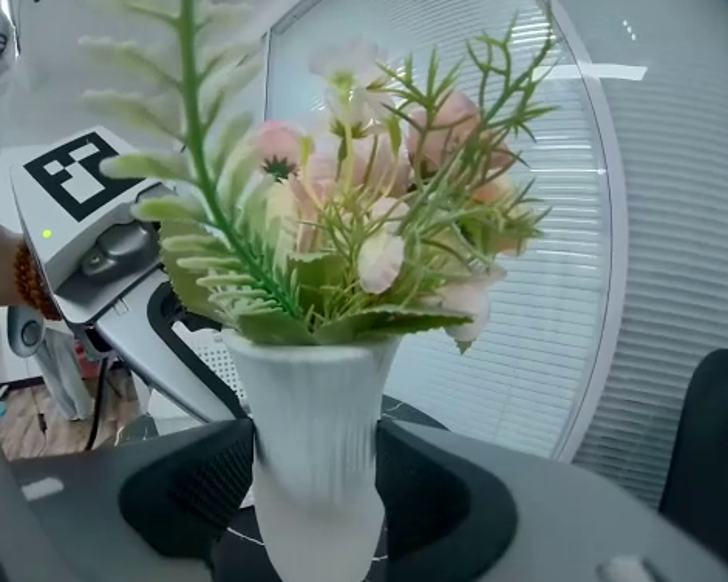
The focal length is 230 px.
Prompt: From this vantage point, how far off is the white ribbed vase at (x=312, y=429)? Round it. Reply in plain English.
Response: The camera is separated from the white ribbed vase at (x=312, y=429) by 3 inches.

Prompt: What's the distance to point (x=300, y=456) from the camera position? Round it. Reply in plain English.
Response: The photo places point (x=300, y=456) at a depth of 3 inches.

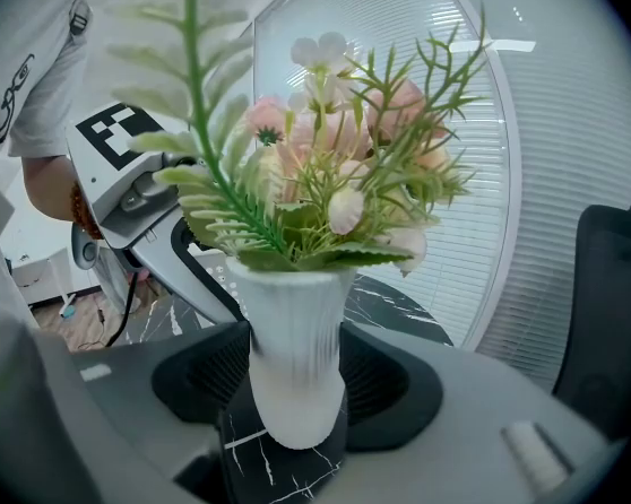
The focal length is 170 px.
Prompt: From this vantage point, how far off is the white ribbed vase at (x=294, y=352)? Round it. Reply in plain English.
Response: The camera is separated from the white ribbed vase at (x=294, y=352) by 4 inches.

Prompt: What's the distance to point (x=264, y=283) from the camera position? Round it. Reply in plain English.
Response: The photo places point (x=264, y=283) at a depth of 3 inches.

